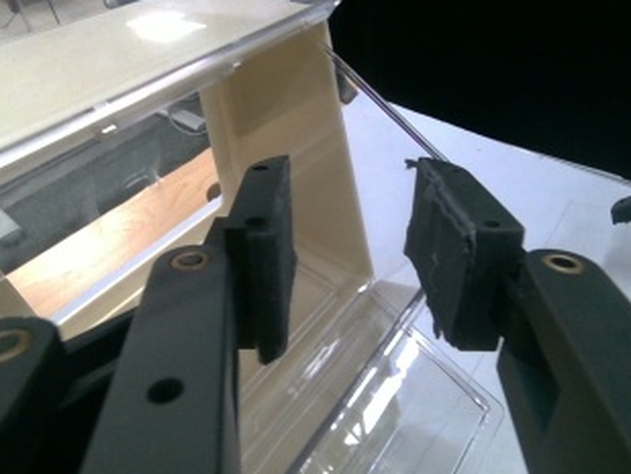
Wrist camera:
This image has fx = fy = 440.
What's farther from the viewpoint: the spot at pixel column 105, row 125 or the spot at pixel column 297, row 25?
The spot at pixel column 297, row 25.
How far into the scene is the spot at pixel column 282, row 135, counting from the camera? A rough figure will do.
Roughly 21 cm.
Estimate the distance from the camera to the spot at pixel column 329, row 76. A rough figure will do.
Roughly 17 cm.
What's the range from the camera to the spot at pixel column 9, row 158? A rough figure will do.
Roughly 9 cm.
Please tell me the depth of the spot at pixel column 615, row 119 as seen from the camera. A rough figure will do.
Roughly 73 cm.
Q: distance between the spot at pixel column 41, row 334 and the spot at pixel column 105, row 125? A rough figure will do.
Roughly 6 cm.
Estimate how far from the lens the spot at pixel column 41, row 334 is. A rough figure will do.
Roughly 6 cm.
